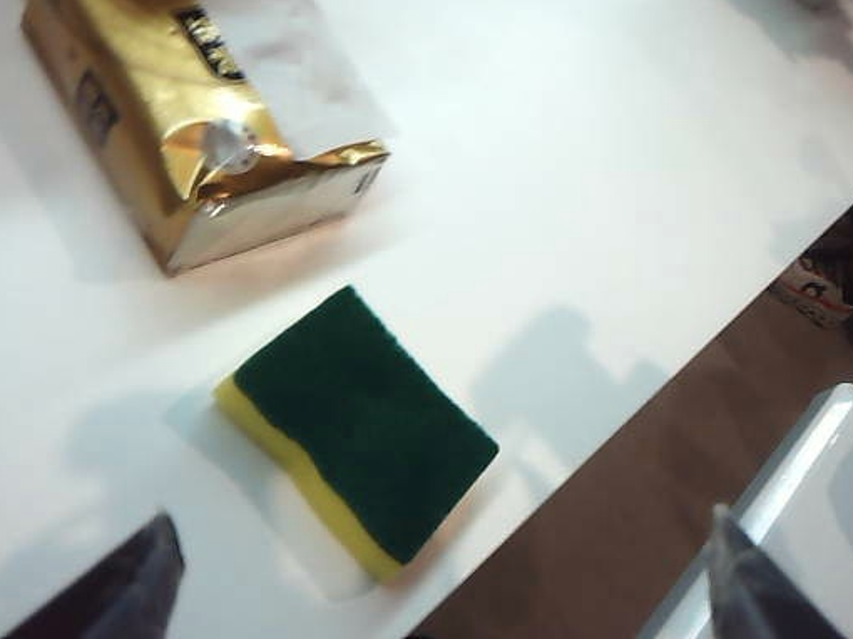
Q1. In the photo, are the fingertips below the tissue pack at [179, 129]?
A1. Yes.

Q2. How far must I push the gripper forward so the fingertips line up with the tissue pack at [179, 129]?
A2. 218 mm.

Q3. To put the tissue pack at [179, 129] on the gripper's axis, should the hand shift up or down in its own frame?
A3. Down.

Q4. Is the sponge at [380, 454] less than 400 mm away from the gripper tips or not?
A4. yes

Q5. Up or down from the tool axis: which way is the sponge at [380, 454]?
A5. Down.

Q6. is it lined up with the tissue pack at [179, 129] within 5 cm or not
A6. no

